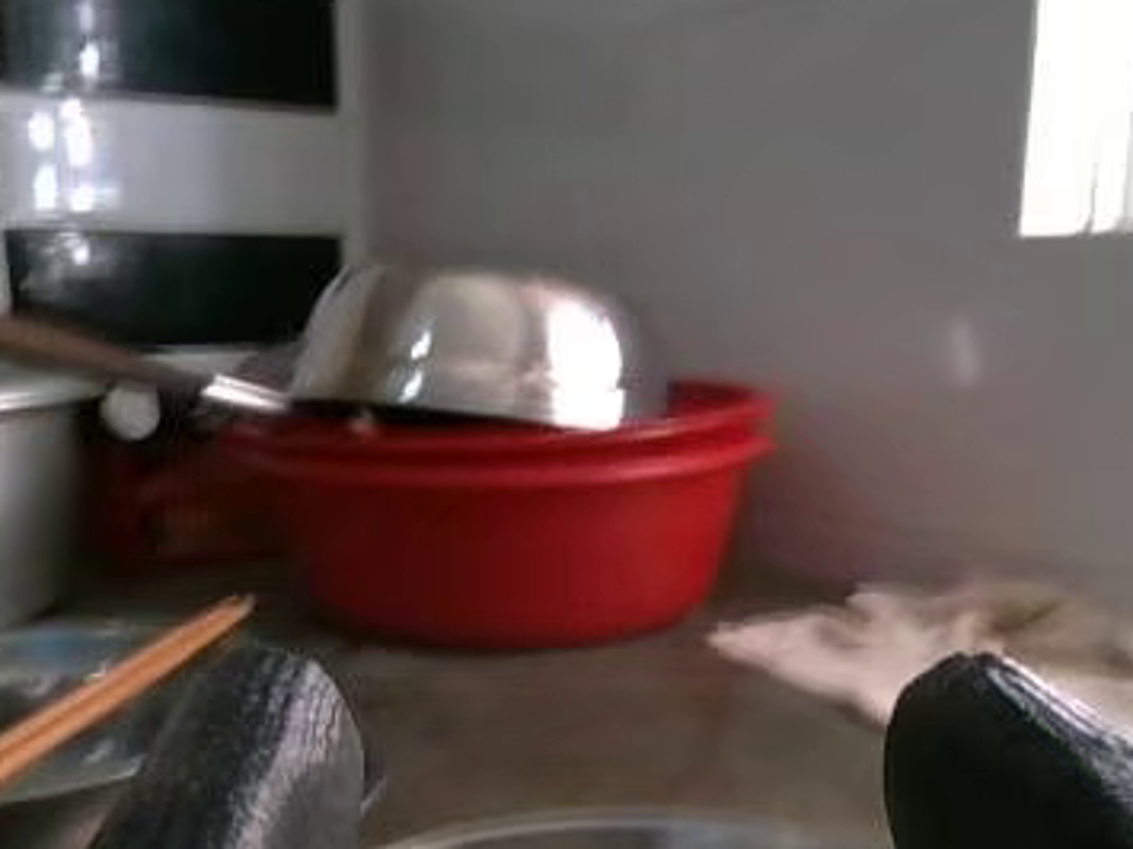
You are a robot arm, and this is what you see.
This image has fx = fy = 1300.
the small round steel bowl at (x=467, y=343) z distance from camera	626 mm
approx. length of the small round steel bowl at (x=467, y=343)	177 mm
